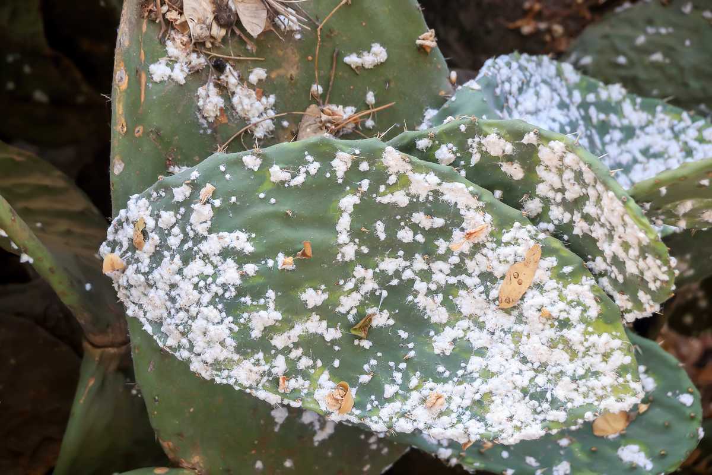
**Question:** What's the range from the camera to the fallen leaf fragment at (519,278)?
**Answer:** 543 millimeters

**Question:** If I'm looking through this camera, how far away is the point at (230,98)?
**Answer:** 614 millimeters

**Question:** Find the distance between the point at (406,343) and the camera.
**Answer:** 549 millimeters

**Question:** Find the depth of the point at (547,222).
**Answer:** 572 millimeters

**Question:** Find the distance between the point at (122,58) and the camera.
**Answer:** 577 millimeters

